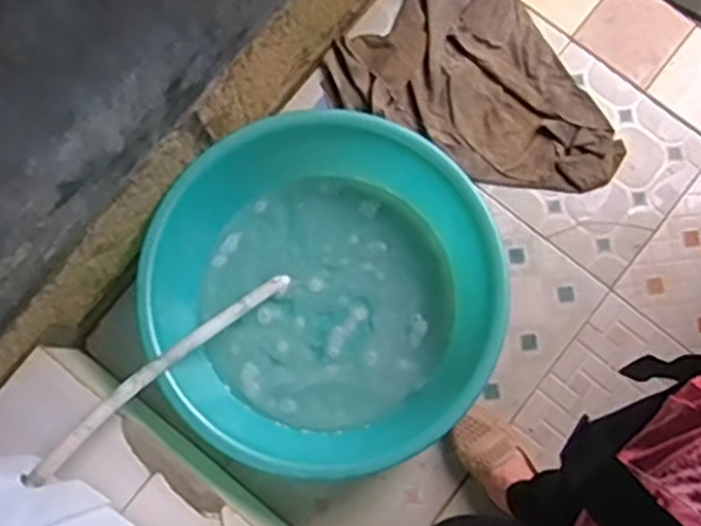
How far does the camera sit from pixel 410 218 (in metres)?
1.258

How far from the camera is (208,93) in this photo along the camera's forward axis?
1.039 metres

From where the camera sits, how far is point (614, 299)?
1273mm

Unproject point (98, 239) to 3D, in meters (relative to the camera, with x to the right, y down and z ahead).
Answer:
(-0.338, -0.031, 1.050)

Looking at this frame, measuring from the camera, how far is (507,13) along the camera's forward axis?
1.328m

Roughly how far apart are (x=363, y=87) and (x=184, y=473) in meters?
0.683

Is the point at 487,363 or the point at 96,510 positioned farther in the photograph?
the point at 487,363

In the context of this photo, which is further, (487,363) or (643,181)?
(643,181)

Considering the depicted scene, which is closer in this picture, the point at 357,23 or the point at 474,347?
the point at 474,347

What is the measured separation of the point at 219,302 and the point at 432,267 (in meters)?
0.343

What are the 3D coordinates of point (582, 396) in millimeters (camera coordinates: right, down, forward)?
(369, 212, 1241)

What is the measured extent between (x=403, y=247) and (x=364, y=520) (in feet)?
1.409

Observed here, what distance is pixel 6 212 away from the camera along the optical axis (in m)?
0.804

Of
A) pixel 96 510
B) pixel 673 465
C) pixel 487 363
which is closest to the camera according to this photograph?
pixel 673 465

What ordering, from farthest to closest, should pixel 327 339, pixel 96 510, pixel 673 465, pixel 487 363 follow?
pixel 327 339, pixel 487 363, pixel 96 510, pixel 673 465

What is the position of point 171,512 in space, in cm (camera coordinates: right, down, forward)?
(-23.9, 33.3, 104.9)

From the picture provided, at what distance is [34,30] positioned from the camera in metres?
0.651

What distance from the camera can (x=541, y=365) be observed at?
1.249m

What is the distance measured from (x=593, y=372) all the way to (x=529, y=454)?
17.3cm

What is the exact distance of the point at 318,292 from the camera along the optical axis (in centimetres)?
124.7

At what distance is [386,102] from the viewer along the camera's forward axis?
1.314m

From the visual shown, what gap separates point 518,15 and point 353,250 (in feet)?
1.620

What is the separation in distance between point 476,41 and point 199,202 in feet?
1.773
